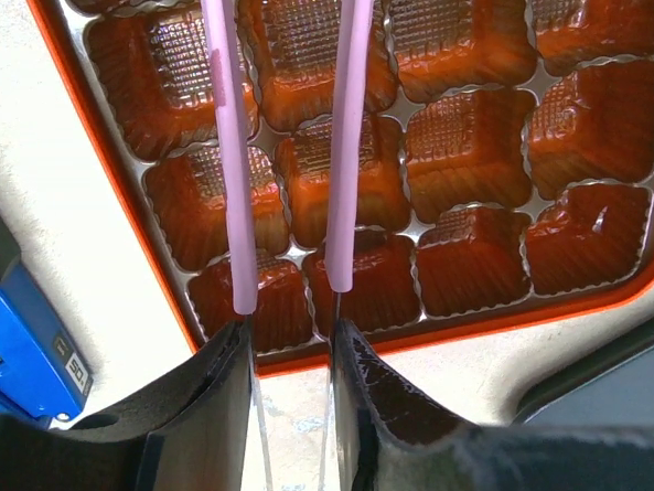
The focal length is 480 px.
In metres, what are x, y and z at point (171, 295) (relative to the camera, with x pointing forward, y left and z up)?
(0.169, 0.056, -0.018)

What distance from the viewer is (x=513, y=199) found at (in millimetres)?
169

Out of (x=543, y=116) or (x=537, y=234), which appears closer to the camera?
(x=543, y=116)

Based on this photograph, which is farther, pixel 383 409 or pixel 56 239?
pixel 56 239

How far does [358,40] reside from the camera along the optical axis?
11.1 centimetres

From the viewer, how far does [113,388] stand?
263 millimetres

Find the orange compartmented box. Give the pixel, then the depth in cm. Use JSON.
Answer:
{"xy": [461, 146], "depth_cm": 20.1}

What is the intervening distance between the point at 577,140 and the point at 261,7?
13.6cm

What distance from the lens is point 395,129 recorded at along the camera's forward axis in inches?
6.13

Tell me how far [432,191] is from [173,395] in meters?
0.131

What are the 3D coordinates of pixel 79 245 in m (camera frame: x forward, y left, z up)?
(0.216, 0.114, 0.000)

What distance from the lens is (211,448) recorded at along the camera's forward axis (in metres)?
0.084

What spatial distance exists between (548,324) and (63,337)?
0.844 feet

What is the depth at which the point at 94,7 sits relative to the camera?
0.416 ft

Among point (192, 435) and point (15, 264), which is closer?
point (192, 435)

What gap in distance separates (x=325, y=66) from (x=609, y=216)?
0.131m

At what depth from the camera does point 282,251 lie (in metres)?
0.169

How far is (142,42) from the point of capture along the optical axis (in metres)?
0.166
